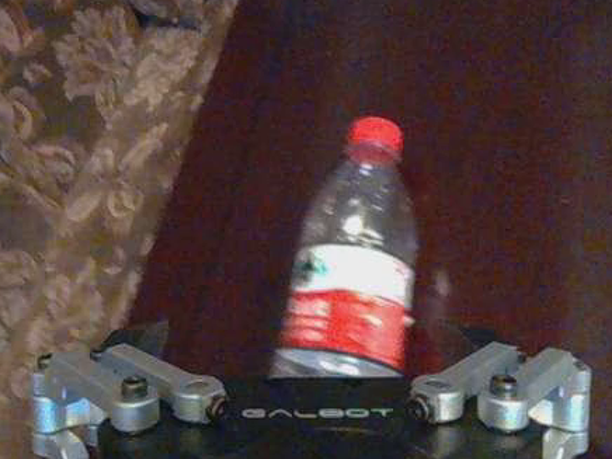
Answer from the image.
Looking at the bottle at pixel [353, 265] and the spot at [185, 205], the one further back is the spot at [185, 205].
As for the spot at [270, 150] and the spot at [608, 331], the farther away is the spot at [270, 150].
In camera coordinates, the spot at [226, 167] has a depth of 46 cm.
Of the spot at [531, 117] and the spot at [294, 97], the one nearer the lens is the spot at [531, 117].
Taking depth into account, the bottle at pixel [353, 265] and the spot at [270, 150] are 18 cm apart.
